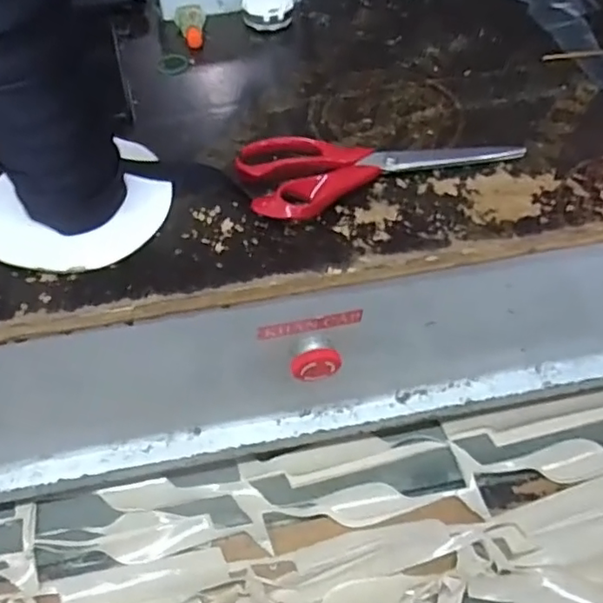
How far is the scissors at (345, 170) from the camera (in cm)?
43.7
